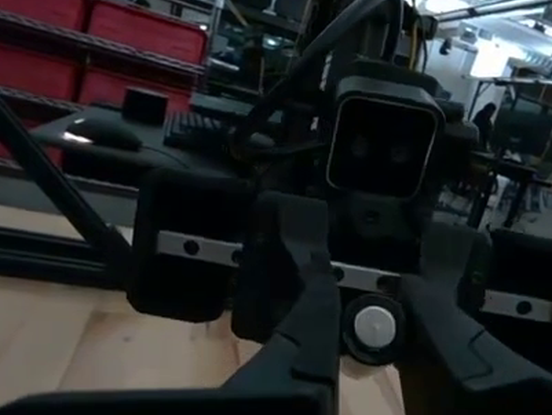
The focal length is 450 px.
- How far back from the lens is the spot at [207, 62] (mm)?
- 2208 mm.
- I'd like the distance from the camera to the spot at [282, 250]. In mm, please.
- 153 mm.
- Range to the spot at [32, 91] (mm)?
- 2058 mm.
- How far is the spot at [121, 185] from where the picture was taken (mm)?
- 785 mm.
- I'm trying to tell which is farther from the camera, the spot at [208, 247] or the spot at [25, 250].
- The spot at [25, 250].
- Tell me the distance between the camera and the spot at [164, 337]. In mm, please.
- 425 mm.
